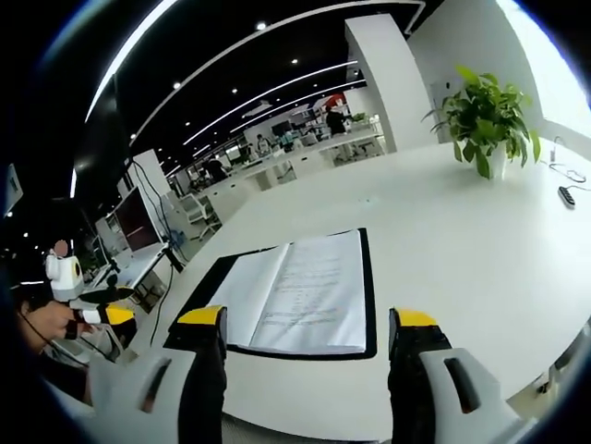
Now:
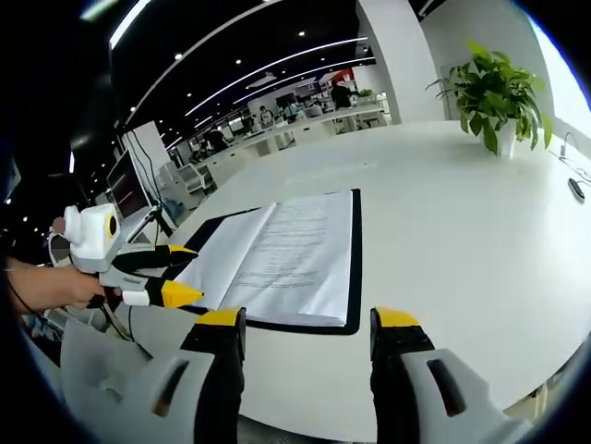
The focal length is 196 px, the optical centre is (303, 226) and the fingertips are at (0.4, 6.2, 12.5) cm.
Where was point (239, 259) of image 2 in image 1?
[262, 299]
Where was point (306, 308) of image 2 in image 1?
[332, 340]
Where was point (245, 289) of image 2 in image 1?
[273, 328]
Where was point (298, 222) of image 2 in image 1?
[314, 263]
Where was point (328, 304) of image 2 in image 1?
[351, 336]
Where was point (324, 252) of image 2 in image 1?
[341, 291]
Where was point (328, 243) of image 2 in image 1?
[344, 282]
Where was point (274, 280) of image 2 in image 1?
[300, 318]
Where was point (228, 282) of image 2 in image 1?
[255, 321]
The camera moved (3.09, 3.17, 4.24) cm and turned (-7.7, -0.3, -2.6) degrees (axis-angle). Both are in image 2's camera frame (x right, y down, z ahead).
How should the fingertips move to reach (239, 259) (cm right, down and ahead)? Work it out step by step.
Match in image 1: (262, 299)
Lens distortion: small
With the camera's turn undone = (262, 299) rotated by (7.7, 0.3, 2.6) degrees = (262, 268)
Shift in x = 262 - 239 = 23 px
Pixels from centre = 262 - 303 = -41 px
Depth = (focal length * move right - pixels from centre * move ahead) / shift = (196 * 3.09 - (-41) * 4.24) / 23 = (605.64 - (-173.84)) / 23 = 779.48 / 23 = 33.9 cm
Right of the camera: about -11.6 cm
Down from the camera: about 6.0 cm
From the fingertips = (right, down, depth) - fingertips = (-11.6, 6.0, 33.9) - (0.4, 6.2, 12.5) = (-12.0, -0.2, 21.4) cm
Would the fingertips close on that exact spot? no
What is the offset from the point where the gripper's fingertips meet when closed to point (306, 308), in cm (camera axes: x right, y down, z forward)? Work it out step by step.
Match in image 1: (332, 340)
Lens distortion: too large to triangulate
Depth: about 20.4 cm
Right of the camera: about 0.3 cm
Down from the camera: about 9.1 cm
From the fingertips = (right, down, depth) - fingertips = (0.3, 9.1, 20.4) - (0.4, 6.2, 12.5) = (-0.1, 2.9, 7.9) cm
Would the fingertips close on that exact spot? no
